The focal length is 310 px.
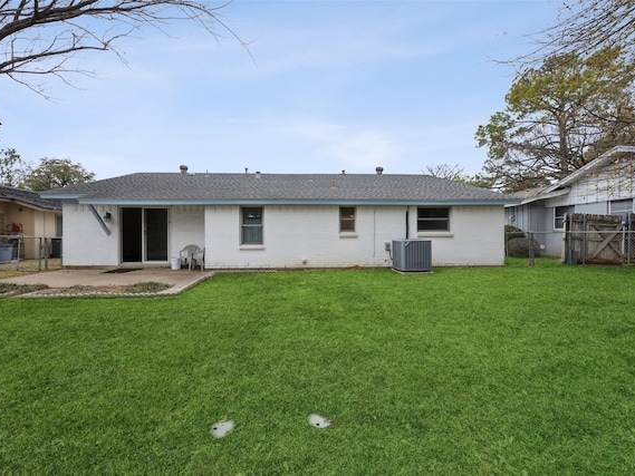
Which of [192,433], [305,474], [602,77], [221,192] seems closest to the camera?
[305,474]

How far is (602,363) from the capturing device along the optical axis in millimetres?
3478

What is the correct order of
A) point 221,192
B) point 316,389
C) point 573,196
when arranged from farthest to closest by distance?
point 573,196 > point 221,192 > point 316,389

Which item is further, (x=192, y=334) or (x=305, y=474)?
(x=192, y=334)

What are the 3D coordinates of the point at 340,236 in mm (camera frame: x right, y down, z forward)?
(843, -44, 11418)

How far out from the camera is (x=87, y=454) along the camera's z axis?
204cm

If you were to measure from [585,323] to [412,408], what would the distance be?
4.06 metres

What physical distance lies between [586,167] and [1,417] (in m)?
17.7

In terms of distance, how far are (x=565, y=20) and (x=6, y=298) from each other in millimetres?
10306

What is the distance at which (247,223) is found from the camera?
11.2 metres

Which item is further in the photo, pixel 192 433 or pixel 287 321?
pixel 287 321

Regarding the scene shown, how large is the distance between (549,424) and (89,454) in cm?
328

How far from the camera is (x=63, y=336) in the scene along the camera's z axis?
426 cm

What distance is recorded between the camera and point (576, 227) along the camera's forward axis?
481 inches

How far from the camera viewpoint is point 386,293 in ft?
23.0

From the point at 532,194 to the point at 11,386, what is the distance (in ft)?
67.3

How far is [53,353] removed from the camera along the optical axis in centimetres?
367

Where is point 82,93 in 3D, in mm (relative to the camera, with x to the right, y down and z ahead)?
(-3579, -2204, 4685)

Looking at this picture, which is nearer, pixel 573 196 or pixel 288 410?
pixel 288 410

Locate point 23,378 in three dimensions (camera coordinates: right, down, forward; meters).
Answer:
(-2.93, 1.40, 3.07)

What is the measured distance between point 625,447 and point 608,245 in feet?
44.3

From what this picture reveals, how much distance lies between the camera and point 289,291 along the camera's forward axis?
288 inches

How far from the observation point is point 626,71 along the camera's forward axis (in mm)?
3985
